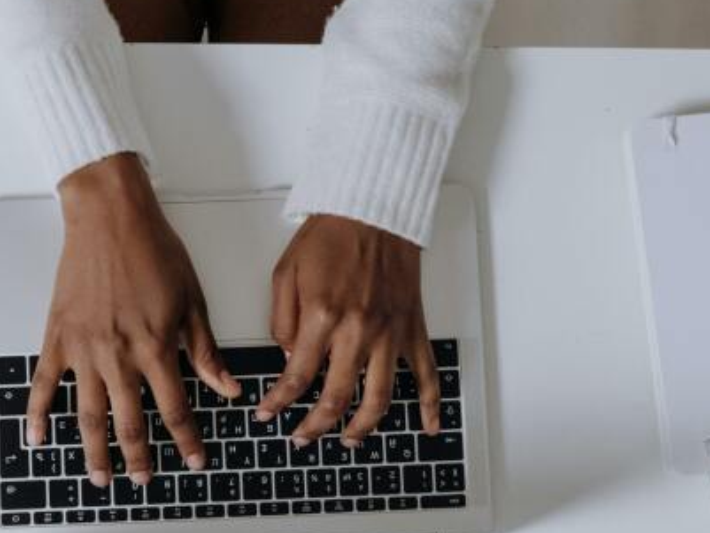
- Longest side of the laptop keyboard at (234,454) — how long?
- 26.6 cm
